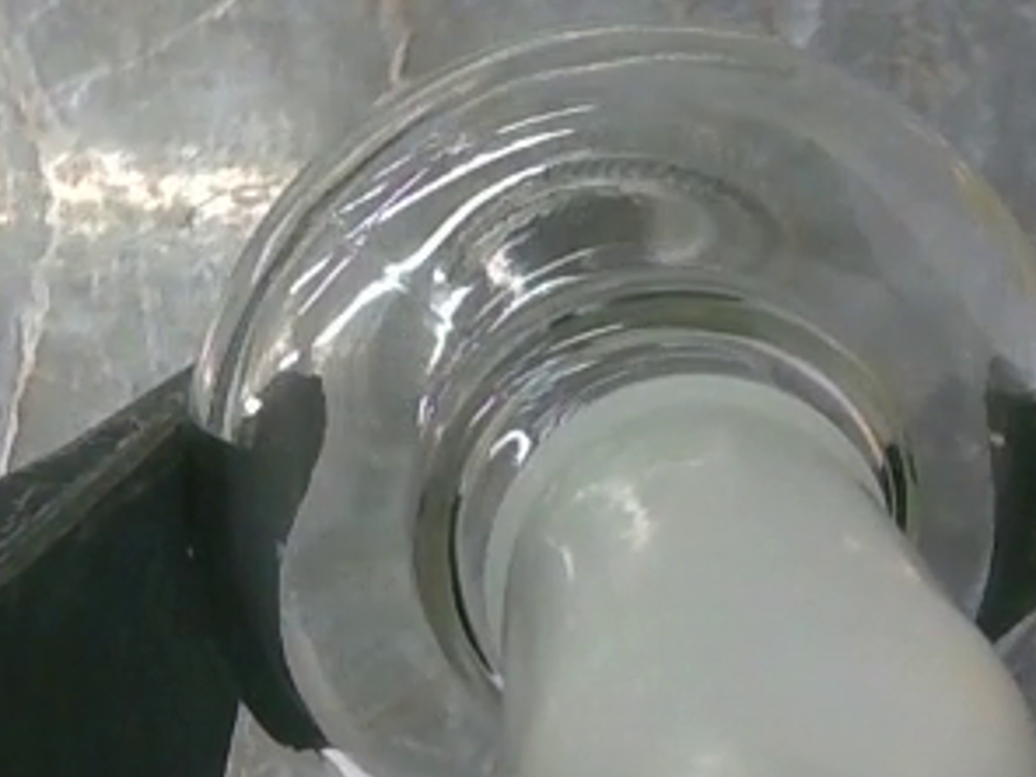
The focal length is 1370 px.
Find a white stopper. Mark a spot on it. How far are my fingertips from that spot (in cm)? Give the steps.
Where the fingertips would meet: at (651, 383), depth ≈ 14.9 cm
White stopper: at (782, 768), depth ≈ 7.0 cm
Ahead = object depth − fingertip depth = 7.0 − 14.9 = -7.9 cm
Right of the fingertips ≈ 0.8 cm
Down from the fingertips ≈ 0.9 cm
Total distance = √(ahead² + right² + down²) = √((-7.9)² + 0.8² + 0.9²) = 8.0 cm
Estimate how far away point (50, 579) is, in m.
0.09
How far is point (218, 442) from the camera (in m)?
0.12
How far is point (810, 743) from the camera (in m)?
0.07
